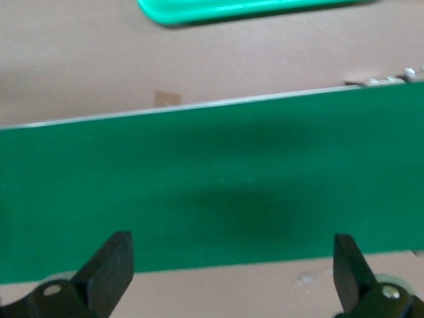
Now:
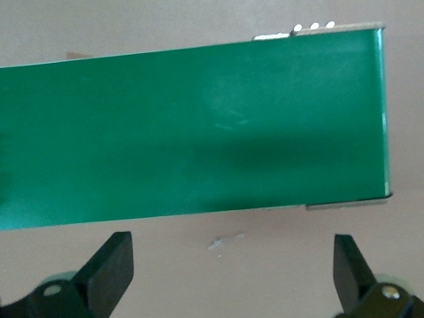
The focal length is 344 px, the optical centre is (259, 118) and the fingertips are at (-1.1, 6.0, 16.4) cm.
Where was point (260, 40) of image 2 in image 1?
[374, 86]
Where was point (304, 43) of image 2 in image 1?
[419, 89]
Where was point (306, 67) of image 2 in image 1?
[420, 113]
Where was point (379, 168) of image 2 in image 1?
out of view
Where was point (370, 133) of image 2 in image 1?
out of view
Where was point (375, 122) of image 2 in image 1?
out of view
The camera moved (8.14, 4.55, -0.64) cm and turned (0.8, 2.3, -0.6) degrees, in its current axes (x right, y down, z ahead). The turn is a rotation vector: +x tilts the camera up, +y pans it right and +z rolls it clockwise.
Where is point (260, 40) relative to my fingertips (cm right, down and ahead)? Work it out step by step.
Same point in image 1: (374, 86)
Lens distortion: small
With the camera's turn undone = (374, 86) rotated by (-0.8, -2.3, 0.6) degrees = (359, 92)
Parallax in x = 359 - 260 = 99 px
Pixels from centre = 359 - 259 = 100 px
Depth = (focal length × move right - pixels from centre × move ahead) / parallax = (344 × 8.14 - 100 × (-0.64)) / 99 = (2800.16 - (-64)) / 99 = 2864.16 / 99 = 28.9 cm
Right of the camera = (x - centre x) × depth / focal length = (260 - 259) × 28.9 / 344 = 0.1 cm
Down from the camera = (y - centre y) × depth / focal length = (40 - 118) × 28.9 / 344 = -6.6 cm
From the fingertips = (right, down, depth) - fingertips = (0.1, -6.6, 28.9) - (-1.1, 6.0, 16.4) = (1.2, -12.6, 12.5) cm
Between the fingers? no
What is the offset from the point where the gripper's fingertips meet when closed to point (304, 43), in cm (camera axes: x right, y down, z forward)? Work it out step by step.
Same point in image 1: (419, 89)
Lens distortion: small
With the camera's turn undone = (419, 89) rotated by (-0.8, -2.3, 0.6) degrees = (403, 96)
Parallax in x = 403 - 304 = 99 px
Pixels from centre = 403 - 259 = 144 px
Depth = (focal length × move right - pixels from centre × move ahead) / parallax = (344 × 8.14 - 144 × (-0.64)) / 99 = (2800.16 - (-92.16)) / 99 = 2892.32 / 99 = 29.2 cm
Right of the camera = (x - centre x) × depth / focal length = (304 - 259) × 29.2 / 344 = 3.8 cm
Down from the camera = (y - centre y) × depth / focal length = (43 - 118) × 29.2 / 344 = -6.4 cm
From the fingertips = (right, down, depth) - fingertips = (3.8, -6.4, 29.2) - (-1.1, 6.0, 16.4) = (4.9, -12.4, 12.8) cm
Between the fingers? no
